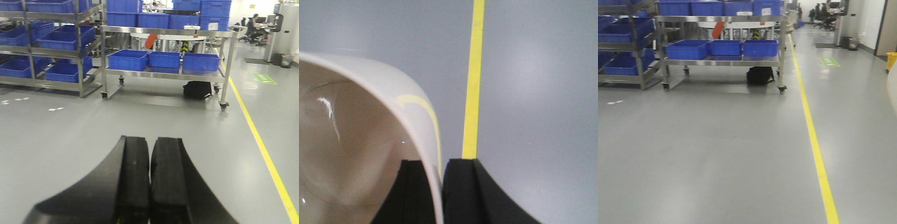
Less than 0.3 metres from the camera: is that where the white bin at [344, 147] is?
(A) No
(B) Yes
B
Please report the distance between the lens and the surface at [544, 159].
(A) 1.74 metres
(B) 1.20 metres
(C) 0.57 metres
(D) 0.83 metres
B
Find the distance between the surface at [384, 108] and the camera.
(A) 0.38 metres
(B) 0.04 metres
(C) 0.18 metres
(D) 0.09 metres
C
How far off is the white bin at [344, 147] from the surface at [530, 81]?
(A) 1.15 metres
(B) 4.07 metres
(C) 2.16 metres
A
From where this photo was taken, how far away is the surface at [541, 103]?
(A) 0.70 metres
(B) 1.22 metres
B
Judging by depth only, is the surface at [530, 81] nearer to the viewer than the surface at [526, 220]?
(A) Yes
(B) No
B
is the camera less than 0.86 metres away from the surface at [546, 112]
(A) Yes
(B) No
B
